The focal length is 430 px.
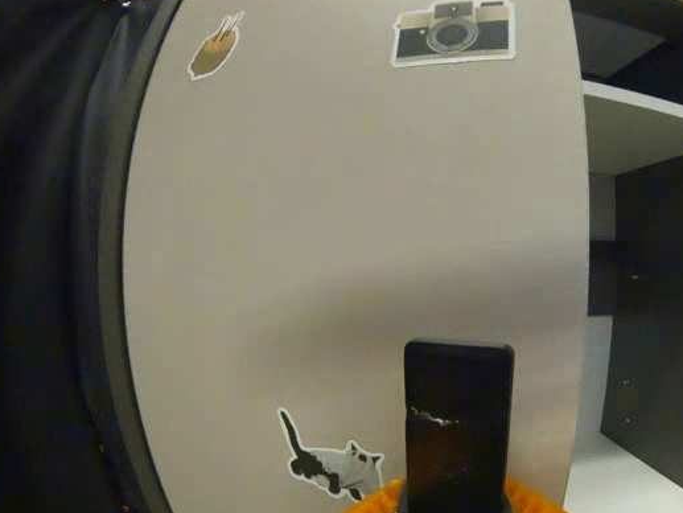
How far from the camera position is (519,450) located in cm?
13.2

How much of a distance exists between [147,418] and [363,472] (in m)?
0.155

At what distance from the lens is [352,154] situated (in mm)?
169

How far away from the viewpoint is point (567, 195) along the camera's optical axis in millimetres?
129

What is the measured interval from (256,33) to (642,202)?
1.663 ft

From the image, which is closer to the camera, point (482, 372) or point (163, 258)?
point (482, 372)

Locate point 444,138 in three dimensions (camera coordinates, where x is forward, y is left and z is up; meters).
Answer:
(0.151, -0.037, 0.052)

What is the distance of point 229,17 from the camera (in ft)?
0.731

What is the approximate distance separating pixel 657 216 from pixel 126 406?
0.586m

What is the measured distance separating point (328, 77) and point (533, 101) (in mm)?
91

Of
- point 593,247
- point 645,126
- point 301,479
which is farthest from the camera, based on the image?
point 593,247

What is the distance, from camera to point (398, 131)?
0.160m

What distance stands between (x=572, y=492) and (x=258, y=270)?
464 millimetres

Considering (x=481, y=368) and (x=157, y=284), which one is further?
(x=157, y=284)

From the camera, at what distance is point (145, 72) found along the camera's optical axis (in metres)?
0.245

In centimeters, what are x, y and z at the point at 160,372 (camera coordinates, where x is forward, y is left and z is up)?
(22.5, 11.0, -7.1)

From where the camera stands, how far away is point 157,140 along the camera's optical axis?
0.759 ft

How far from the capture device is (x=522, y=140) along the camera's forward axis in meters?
0.137

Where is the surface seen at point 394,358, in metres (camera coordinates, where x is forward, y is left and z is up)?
(0.158, -0.020, -0.045)

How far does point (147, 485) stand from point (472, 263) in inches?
11.10

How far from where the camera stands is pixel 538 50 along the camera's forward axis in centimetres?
13.6

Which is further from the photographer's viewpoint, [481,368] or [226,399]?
[226,399]

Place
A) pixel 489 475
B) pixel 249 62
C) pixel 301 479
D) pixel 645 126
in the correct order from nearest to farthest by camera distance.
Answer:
pixel 489 475 → pixel 301 479 → pixel 249 62 → pixel 645 126
